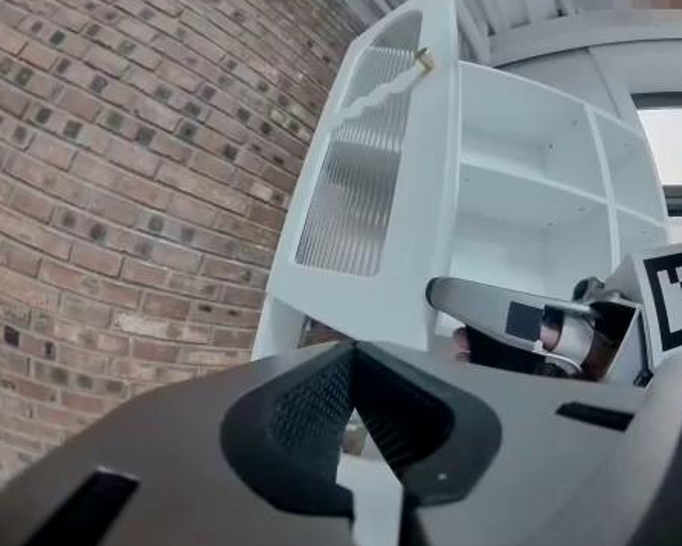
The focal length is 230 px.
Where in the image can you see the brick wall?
[73,144]

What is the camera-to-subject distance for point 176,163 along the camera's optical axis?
1.451 ft

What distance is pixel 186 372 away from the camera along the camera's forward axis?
1.773 feet

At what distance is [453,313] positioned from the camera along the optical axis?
0.476 ft

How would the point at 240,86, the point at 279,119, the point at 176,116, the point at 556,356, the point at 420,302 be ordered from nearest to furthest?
the point at 556,356 → the point at 420,302 → the point at 176,116 → the point at 240,86 → the point at 279,119

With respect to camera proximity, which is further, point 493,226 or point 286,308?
point 493,226

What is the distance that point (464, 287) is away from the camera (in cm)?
13.9

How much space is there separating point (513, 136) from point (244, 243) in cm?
90.3

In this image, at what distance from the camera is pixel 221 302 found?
0.58 m

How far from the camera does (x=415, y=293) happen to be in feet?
0.59

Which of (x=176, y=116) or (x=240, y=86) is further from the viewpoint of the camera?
(x=240, y=86)

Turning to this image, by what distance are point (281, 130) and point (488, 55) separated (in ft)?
3.75

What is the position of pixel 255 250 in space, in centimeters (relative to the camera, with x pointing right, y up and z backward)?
(-23.8, 5.6, -62.4)

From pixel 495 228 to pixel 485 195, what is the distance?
0.16 metres

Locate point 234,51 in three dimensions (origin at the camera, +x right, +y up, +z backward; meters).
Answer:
(-0.326, 0.611, -0.438)

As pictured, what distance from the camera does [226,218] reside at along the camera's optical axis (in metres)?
0.55

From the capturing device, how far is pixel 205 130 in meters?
0.46

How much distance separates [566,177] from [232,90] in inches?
38.84
